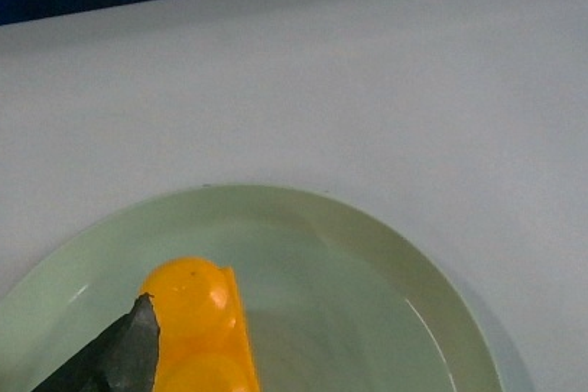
After a pan to centre the yellow block at (205, 384) that stops halfway, on which side of centre does the yellow block at (205, 384) remain, left or right? Return JSON.
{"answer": "left"}
Suppose the image is cut down the middle and the two halves trade places. Would the yellow block at (205, 384) then sit in the left-hand half? Return JSON.
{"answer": "no"}
